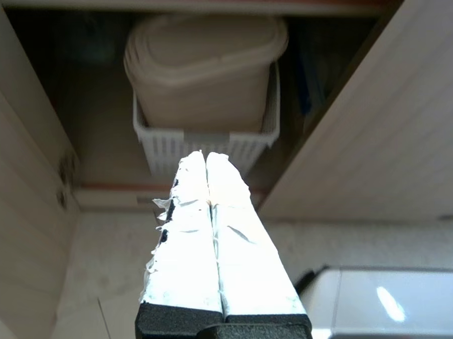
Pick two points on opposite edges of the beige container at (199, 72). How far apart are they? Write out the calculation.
Physical size ≈ 22.4 cm
Opposite edges: (126, 70), (268, 75)
Size in the image = √((268 − 126)² + (75 − 70)²) = 142 px
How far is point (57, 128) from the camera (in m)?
0.600
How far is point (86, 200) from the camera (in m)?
0.710
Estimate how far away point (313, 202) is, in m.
0.654
